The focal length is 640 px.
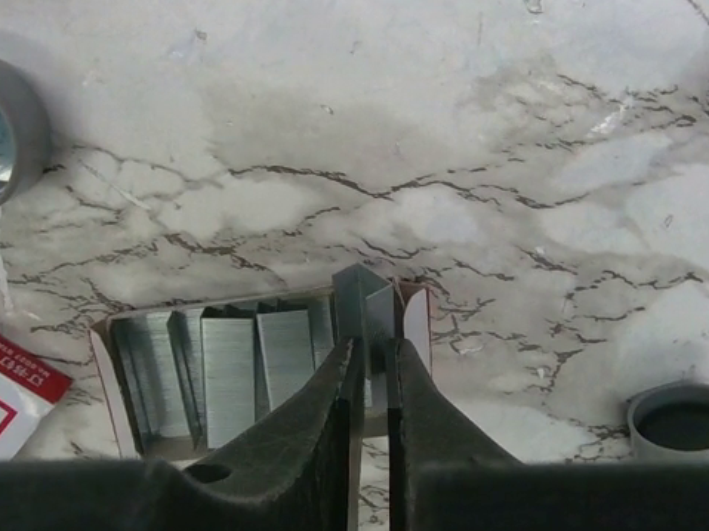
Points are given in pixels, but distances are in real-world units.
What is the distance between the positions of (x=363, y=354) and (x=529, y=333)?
5.3 centimetres

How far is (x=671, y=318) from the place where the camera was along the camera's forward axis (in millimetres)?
168

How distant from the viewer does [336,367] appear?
0.402 feet

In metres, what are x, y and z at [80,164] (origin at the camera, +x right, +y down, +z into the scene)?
(-0.061, -0.022, 0.148)

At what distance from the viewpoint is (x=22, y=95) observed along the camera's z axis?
0.136 m

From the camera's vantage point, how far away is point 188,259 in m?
0.157

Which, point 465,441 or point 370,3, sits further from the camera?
point 370,3

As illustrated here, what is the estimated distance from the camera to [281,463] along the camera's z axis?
0.255ft

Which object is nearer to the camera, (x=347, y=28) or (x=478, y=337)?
(x=347, y=28)

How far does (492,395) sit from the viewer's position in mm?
173

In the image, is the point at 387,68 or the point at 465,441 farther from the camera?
the point at 387,68

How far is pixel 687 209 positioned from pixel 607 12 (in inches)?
2.11

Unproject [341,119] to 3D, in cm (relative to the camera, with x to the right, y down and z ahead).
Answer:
(-0.3, -3.3, 14.7)

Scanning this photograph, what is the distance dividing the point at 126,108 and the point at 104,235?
0.099 feet

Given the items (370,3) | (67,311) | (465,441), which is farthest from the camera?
(67,311)

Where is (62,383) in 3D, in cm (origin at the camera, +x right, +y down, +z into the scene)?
(-7.2, 2.9, 16.3)

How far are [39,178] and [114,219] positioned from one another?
18 mm

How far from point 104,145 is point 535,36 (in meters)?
0.099

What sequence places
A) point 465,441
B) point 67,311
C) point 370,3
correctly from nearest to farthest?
point 465,441
point 370,3
point 67,311

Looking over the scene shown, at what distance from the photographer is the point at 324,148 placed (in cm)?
14.9

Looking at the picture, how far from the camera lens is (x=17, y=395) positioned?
155mm

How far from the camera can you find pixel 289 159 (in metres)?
0.149

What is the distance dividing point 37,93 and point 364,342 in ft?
0.294
